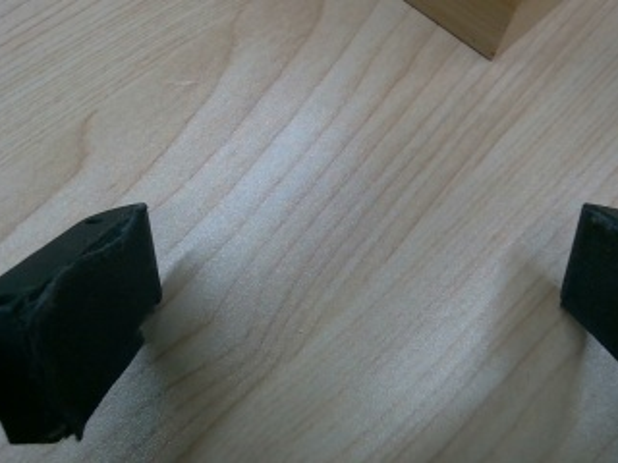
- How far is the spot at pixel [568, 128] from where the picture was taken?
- 4.3 inches.
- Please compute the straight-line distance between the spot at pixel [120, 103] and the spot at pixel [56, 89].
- 0.8 inches.
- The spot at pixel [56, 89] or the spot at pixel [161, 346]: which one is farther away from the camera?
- The spot at pixel [56, 89].
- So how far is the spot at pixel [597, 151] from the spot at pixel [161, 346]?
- 4.7 inches.
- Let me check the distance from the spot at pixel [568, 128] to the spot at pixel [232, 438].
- 4.5 inches.
